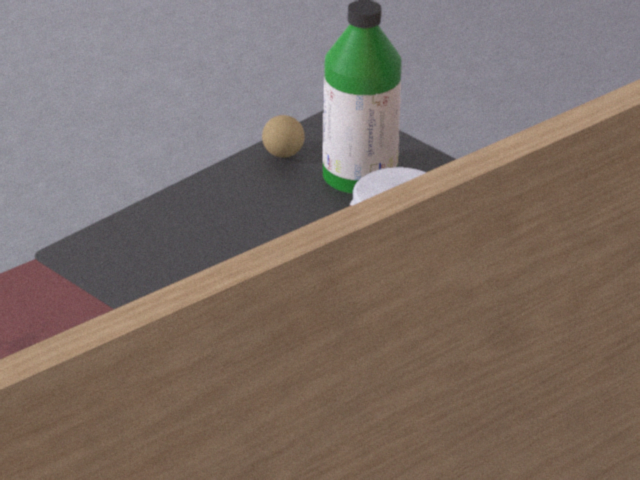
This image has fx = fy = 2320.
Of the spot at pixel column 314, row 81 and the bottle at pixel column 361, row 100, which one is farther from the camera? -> spot at pixel column 314, row 81
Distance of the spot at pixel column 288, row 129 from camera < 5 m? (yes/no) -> Yes.
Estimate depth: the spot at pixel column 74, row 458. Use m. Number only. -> 1.15
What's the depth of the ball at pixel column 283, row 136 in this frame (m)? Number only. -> 2.16
